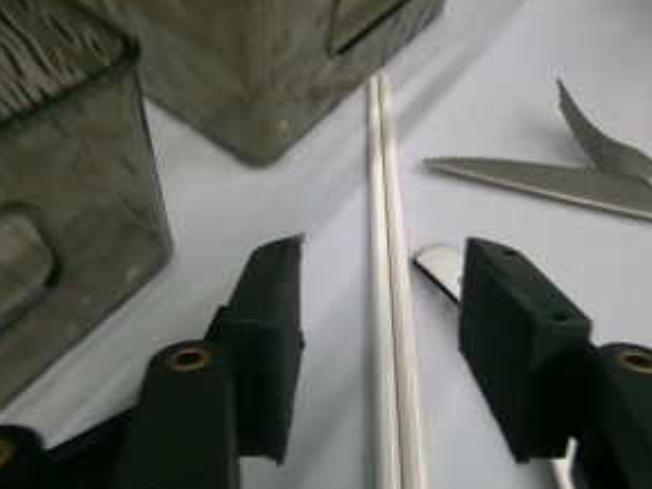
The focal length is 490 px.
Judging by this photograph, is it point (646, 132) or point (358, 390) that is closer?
point (358, 390)

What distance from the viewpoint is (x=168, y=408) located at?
6.0 cm

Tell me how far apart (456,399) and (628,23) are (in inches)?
9.96

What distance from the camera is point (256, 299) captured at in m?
0.08

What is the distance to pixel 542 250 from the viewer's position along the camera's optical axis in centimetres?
18.4

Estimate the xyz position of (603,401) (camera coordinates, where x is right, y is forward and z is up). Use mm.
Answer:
(37, 65, -21)

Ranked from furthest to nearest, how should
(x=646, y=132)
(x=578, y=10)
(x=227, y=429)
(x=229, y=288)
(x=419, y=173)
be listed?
(x=578, y=10), (x=646, y=132), (x=419, y=173), (x=229, y=288), (x=227, y=429)

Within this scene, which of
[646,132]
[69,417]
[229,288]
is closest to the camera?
[69,417]

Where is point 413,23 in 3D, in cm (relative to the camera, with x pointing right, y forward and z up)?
(4.1, 22.8, 10.3)

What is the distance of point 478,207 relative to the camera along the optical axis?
191mm

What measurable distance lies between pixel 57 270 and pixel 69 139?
0.04 metres

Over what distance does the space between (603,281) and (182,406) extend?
17.0cm

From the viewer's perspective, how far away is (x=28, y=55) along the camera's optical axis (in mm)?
136

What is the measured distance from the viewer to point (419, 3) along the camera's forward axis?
0.22 m

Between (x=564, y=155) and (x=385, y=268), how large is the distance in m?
0.10

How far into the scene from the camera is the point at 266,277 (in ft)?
0.29

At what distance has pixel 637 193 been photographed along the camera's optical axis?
7.89 inches

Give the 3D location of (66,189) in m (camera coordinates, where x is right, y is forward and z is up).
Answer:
(-0.056, 0.106, 0.012)

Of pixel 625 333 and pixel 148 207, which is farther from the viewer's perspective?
pixel 625 333

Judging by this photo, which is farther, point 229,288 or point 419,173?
point 419,173

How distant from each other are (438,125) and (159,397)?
7.10 inches

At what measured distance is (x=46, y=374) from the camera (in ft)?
0.46

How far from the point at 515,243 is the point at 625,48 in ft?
0.53
